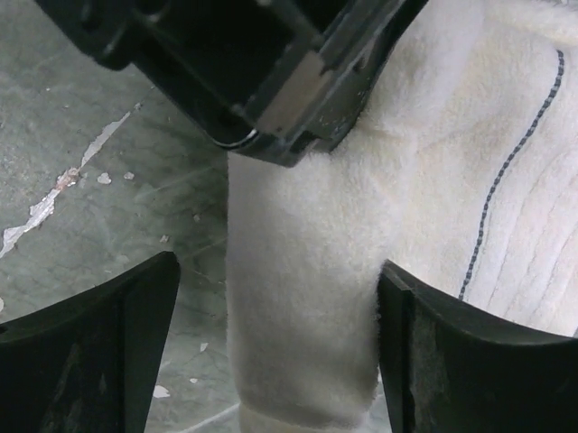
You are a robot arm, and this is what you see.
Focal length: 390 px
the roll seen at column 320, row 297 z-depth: 12.1 cm
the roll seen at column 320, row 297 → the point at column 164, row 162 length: 7.4 cm
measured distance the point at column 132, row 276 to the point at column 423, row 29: 11.0 cm
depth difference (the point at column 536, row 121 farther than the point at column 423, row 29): 3.0 cm
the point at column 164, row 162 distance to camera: 14.3 cm
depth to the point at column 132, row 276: 11.3 cm
